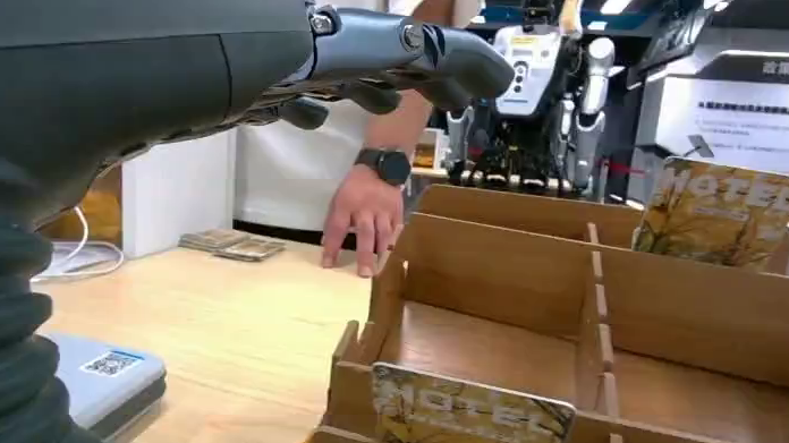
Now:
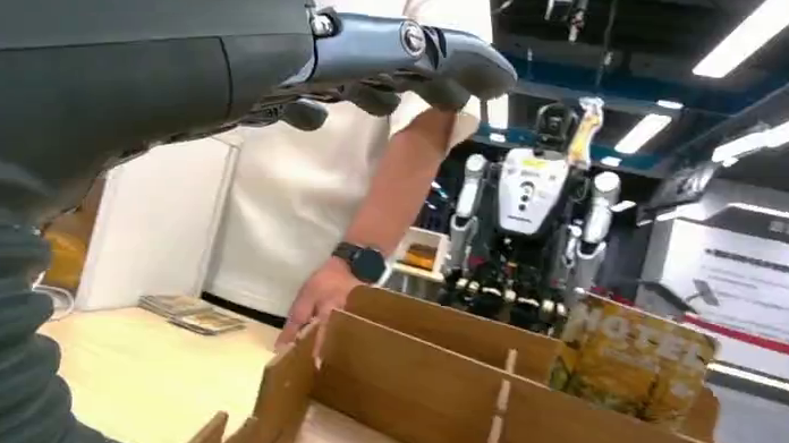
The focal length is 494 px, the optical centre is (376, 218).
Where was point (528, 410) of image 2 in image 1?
[626, 274]
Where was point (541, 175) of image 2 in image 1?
[533, 52]
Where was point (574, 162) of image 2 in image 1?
[566, 33]
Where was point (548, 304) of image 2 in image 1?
[552, 181]
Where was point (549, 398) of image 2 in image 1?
[643, 260]
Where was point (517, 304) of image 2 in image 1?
[522, 186]
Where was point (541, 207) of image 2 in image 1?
[536, 86]
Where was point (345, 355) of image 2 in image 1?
[432, 254]
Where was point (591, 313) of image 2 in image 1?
[678, 175]
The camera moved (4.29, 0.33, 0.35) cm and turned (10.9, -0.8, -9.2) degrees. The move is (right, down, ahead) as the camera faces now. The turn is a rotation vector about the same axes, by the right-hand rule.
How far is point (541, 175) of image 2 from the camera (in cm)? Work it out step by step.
In image 1: (533, 52)
Lens distortion: small
Corrected for the turn = (533, 52) rotated by (-10.9, 0.8, 9.2) degrees = (551, 177)
Parallax in x = 551 − 541 = 10 px
Pixels from centre = 551 − 376 = 175 px
Depth = (focal length × move right − pixels from centre × move ahead) ÷ parallax = (494 × 4.29 − 175 × 0.35) ÷ 10 = (2119.26 − 61.25) ÷ 10 = 2058.01 ÷ 10 = 205.8 cm
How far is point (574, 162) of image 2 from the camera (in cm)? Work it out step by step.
In image 1: (566, 33)
Lens distortion: small
Corrected for the turn = (566, 33) rotated by (-10.9, 0.8, 9.2) degrees = (584, 164)
Parallax in x = 584 − 574 = 10 px
Pixels from centre = 584 − 376 = 208 px
Depth = (focal length × move right − pixels from centre × move ahead) ÷ parallax = (494 × 4.29 − 208 × 0.35) ÷ 10 = (2119.26 − 72.8) ÷ 10 = 2046.46 ÷ 10 = 204.6 cm
